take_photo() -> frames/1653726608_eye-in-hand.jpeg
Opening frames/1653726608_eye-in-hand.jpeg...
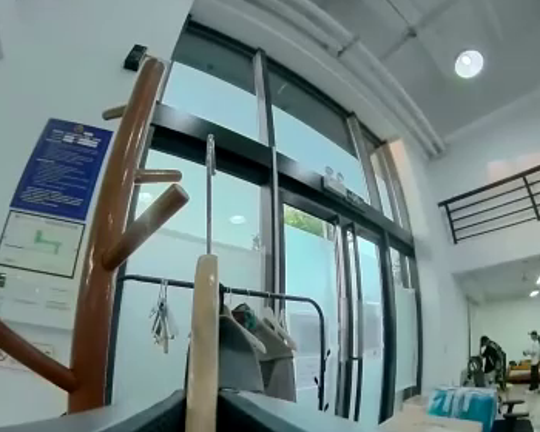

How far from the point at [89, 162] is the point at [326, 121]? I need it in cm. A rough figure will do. 293 centimetres
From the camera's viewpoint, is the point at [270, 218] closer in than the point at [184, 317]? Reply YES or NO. NO
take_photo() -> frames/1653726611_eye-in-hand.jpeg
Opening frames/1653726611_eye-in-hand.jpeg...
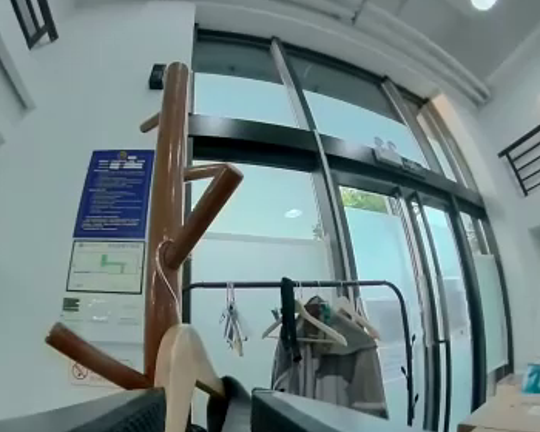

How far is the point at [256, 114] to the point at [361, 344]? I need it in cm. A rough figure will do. 171 centimetres
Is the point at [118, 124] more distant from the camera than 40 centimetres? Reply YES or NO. YES
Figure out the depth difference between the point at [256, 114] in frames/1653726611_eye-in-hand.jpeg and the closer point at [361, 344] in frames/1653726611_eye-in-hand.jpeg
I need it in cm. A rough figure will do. 117 centimetres
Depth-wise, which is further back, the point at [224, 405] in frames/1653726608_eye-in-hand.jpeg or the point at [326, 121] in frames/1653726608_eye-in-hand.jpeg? The point at [326, 121] in frames/1653726608_eye-in-hand.jpeg
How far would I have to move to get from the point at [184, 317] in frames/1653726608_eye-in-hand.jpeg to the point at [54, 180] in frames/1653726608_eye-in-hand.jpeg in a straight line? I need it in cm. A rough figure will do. 82 centimetres
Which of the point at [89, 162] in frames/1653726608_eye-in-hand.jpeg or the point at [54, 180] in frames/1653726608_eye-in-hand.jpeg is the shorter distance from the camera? The point at [54, 180] in frames/1653726608_eye-in-hand.jpeg
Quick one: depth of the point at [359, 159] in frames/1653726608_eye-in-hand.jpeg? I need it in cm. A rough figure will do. 324 centimetres
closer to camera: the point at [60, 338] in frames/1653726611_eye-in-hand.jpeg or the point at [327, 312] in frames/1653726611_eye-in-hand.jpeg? The point at [60, 338] in frames/1653726611_eye-in-hand.jpeg
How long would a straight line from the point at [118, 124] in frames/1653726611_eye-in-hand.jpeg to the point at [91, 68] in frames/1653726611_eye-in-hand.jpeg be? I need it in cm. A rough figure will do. 62 centimetres
